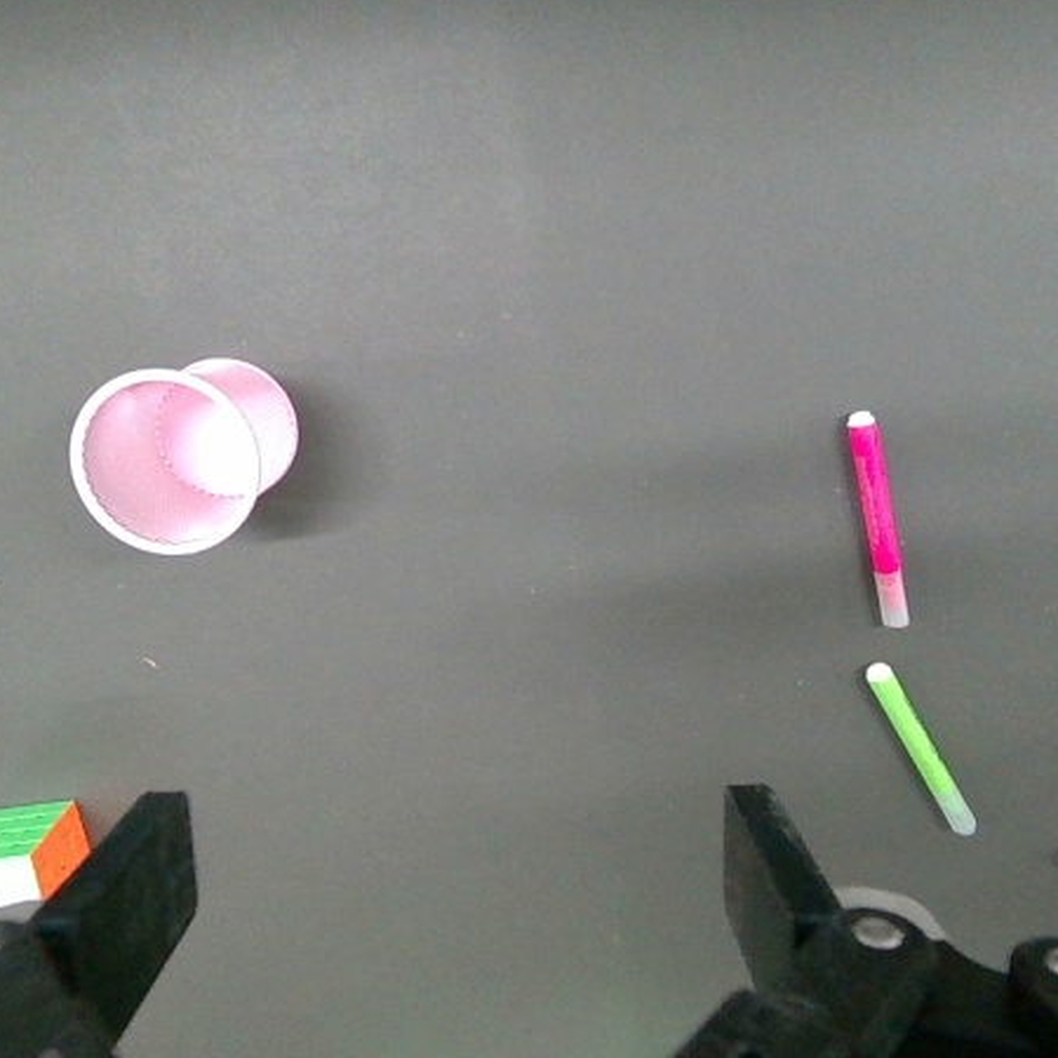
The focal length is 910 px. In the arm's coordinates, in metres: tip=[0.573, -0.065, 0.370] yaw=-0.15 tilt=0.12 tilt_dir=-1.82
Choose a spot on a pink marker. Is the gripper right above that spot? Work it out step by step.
Pink marker: pixel (866, 440)
Going straight down, the gripper lands at: (509, 477)
Gap right in the picture: about 0.203 m
Gap up in the picture: about 0.021 m
Picture right, in the arm's axes = (cos(yaw), sin(yaw)) = (cos(-0.15), sin(-0.15)) = (0.989, -0.149)
Picture up, in the arm's axes = (-sin(yaw), cos(yaw)) = (0.149, 0.989)
Move = gap right * picture right + gap up * picture up = 0.203 * (0.989, -0.149) + 0.021 * (0.149, 0.989) = (0.204, -0.009) m
New position = tip + move = (0.573, -0.065) + (0.204, -0.009) = (0.777, -0.074) m
Distance to move = sqrt(0.204^2 + (-0.009)^2) = 0.204 m
Lined up (within 0.02 m)? 0.204 >= 0.02, so no
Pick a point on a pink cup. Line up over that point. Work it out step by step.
Pink cup: pixel (175, 452)
Going straight down, the gripper lands at: (509, 477)
Gap right in the picture: about -0.190 m
Gap up in the picture: about 0.020 m
Picture right, in the arm's axes = (cos(yaw), sin(yaw)) = (cos(-0.15), sin(-0.15)) = (0.989, -0.149)
Picture up, in the arm's axes = (-sin(yaw), cos(yaw)) = (0.149, 0.989)
Move = gap right * picture right + gap up * picture up = -0.190 * (0.989, -0.149) + 0.020 * (0.149, 0.989) = (-0.185, 0.048) m
New position = tip + move = (0.573, -0.065) + (-0.185, 0.048) = (0.388, -0.017) m
Distance to move = sqrt((-0.185)^2 + 0.048^2) = 0.191 m
Already lined up (within 0.02 m)? 0.191 >= 0.02, so no
